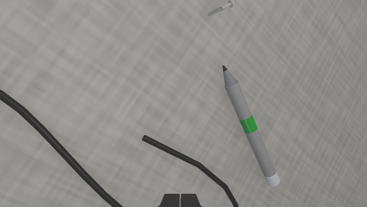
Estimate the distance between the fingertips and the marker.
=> roughly 95 mm
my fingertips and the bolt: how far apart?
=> roughly 151 mm
